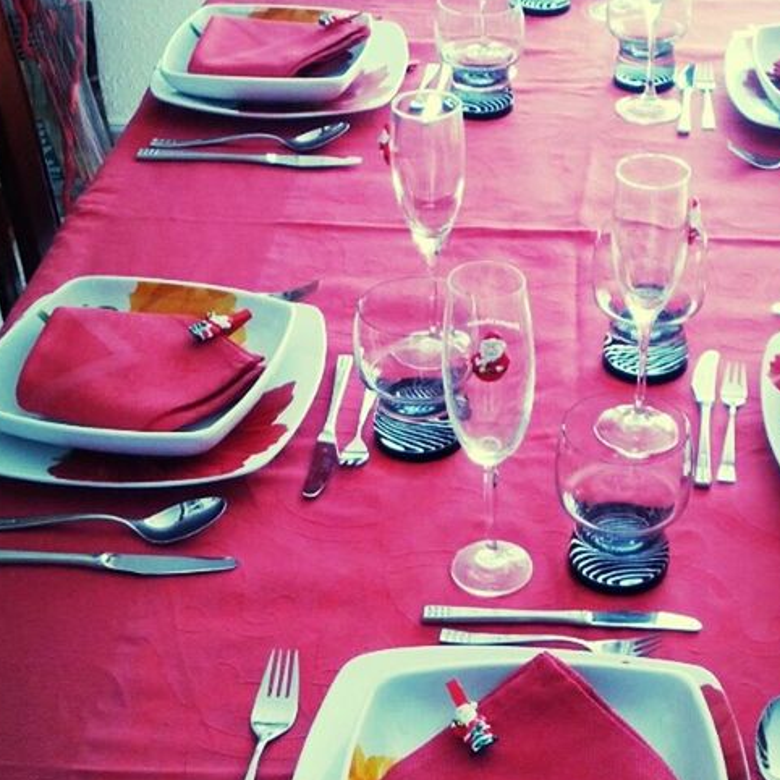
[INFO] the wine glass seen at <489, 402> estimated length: 0.21 metres
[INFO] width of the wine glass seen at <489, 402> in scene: 0.05 metres
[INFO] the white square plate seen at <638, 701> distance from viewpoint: 1.22 metres
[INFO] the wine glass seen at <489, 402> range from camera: 1.31 metres
